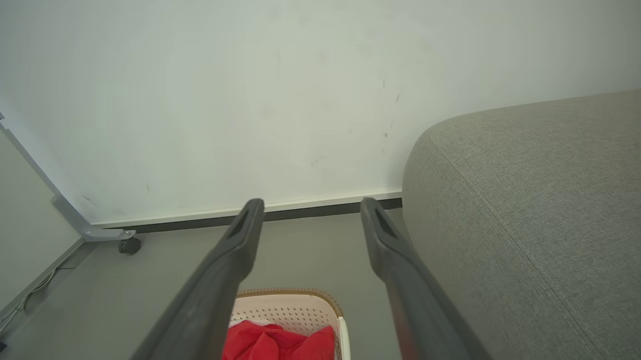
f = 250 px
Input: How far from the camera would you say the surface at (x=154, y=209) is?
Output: 835 mm
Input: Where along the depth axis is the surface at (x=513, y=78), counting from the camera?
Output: 539 mm
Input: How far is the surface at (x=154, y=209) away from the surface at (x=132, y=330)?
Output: 398 mm
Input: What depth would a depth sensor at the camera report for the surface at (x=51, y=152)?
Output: 718 mm
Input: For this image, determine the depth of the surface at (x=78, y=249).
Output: 824 mm
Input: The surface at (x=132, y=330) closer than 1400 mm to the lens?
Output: Yes
